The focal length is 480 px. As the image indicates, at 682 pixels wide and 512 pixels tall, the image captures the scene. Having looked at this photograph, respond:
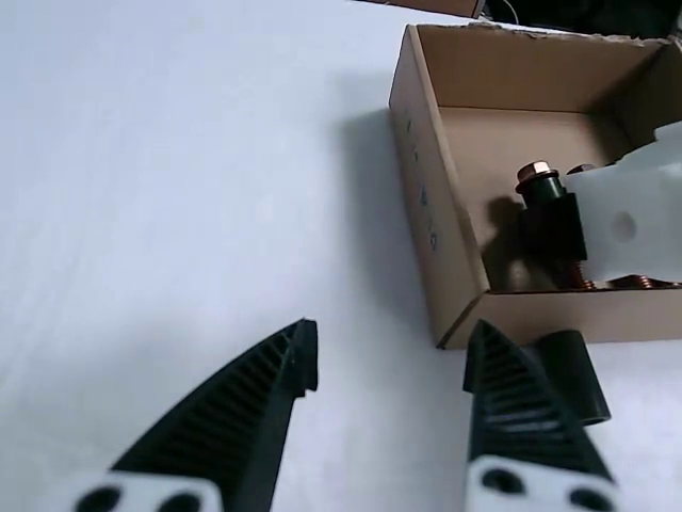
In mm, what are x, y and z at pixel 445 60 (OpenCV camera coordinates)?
(57, -96, 245)

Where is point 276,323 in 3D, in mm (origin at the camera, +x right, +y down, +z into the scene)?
(-23, 30, 197)

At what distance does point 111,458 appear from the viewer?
0.539ft

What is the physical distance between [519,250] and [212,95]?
0.17 metres

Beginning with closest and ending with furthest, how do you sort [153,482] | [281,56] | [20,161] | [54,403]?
[153,482] → [54,403] → [20,161] → [281,56]

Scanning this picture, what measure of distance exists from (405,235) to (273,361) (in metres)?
0.13

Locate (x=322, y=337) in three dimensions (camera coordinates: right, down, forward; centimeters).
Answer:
(-0.5, 3.5, 19.6)

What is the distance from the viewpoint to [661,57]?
0.847 ft

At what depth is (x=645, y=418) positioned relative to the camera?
0.651 feet

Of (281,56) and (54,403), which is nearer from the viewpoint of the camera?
(54,403)

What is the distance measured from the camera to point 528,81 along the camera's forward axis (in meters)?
0.26

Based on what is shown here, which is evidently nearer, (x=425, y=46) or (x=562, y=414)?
(x=562, y=414)

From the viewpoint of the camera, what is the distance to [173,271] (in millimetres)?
202

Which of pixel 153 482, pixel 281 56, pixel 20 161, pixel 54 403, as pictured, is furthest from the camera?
pixel 281 56

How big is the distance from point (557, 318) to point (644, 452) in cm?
6.7

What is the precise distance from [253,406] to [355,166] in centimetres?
16.9

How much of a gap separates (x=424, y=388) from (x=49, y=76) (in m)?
0.24

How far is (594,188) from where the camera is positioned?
7.12 inches

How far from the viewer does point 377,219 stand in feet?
0.76

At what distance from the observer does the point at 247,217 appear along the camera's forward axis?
221 millimetres

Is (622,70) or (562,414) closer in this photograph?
(562,414)

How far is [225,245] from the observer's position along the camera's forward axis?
21.1 cm

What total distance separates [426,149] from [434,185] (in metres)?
0.02
